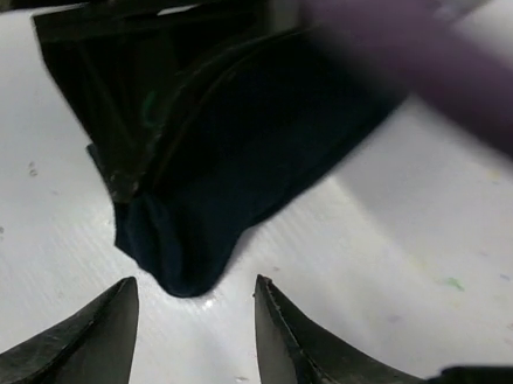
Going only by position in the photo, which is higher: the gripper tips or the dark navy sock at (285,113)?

the dark navy sock at (285,113)

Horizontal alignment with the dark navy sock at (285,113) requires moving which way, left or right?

right

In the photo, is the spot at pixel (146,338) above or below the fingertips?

below

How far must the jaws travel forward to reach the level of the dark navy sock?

about 106 millimetres

